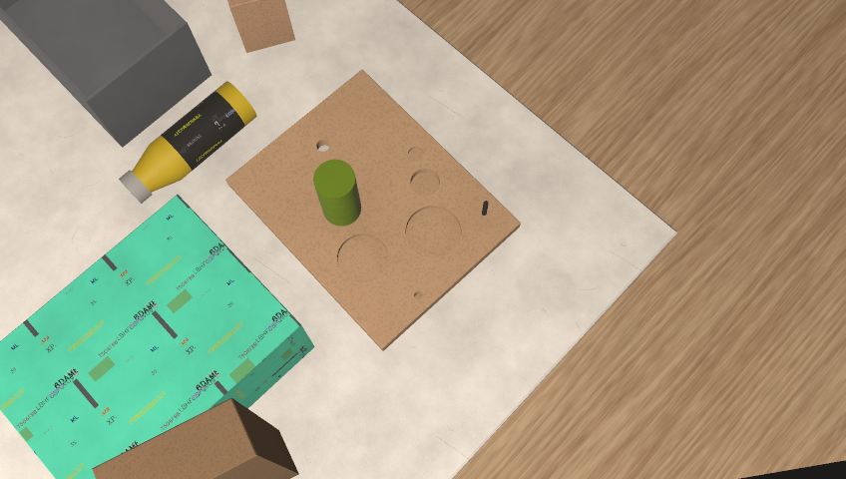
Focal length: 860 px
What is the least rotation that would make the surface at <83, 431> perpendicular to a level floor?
90°
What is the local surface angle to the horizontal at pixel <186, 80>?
90°
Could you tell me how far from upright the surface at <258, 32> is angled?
0°
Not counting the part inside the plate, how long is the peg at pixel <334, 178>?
3 in
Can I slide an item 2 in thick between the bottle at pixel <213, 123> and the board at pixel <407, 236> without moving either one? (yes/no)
No
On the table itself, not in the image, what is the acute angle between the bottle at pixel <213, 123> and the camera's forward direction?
46°
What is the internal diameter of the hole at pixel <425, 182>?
1 in
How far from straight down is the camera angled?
19°
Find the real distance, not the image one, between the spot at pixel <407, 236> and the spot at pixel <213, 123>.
8 in
